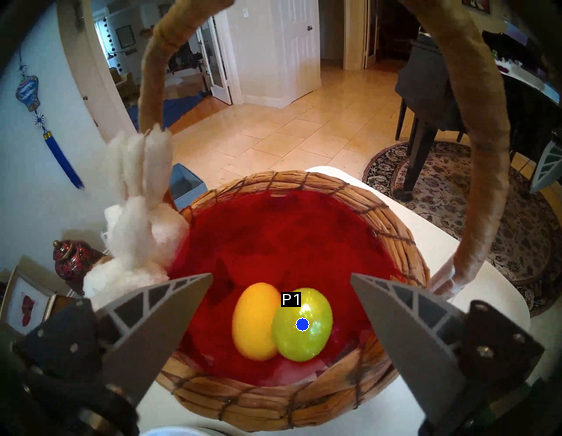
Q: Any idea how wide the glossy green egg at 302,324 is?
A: Looks like 1.3 inches.
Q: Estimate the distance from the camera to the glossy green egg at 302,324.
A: I'd estimate 4.4 inches.
